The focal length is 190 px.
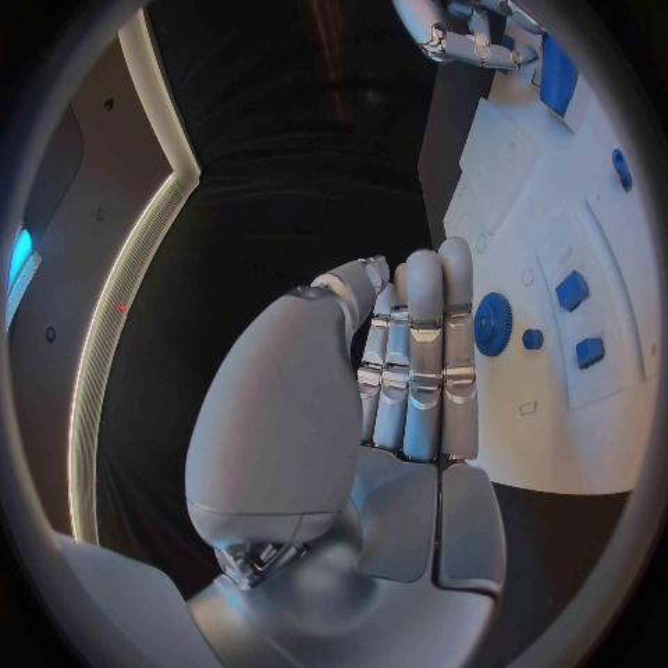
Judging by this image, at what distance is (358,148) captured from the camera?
92.9 cm

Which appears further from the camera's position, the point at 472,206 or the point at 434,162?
the point at 434,162

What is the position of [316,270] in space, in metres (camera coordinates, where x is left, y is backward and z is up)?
(0.085, -0.784, 0.214)

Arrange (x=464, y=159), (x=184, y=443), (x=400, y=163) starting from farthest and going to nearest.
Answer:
1. (x=400, y=163)
2. (x=184, y=443)
3. (x=464, y=159)

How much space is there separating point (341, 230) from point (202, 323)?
0.771 metres

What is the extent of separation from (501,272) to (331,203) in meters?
0.891

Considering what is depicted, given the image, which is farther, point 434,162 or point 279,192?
point 279,192

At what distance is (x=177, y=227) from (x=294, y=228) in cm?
104.9

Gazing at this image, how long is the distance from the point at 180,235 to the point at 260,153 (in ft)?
2.496

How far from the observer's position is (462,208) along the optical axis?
253mm

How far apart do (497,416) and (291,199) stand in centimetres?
110.4

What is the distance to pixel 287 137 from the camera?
0.989m

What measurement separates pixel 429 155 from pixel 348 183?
1.906ft

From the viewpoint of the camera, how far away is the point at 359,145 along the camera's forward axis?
0.917 metres

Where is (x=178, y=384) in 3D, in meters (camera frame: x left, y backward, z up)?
(0.779, -0.725, -0.204)

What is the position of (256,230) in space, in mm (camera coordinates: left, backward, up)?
(427, -901, 442)

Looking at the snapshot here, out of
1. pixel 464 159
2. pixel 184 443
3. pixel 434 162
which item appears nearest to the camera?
pixel 464 159

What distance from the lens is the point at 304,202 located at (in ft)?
2.980

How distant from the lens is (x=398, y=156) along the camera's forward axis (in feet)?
2.901

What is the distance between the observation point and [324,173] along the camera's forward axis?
0.948 metres

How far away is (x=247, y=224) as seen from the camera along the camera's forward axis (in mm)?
924

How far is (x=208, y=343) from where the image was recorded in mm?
763

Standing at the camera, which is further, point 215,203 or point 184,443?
point 215,203
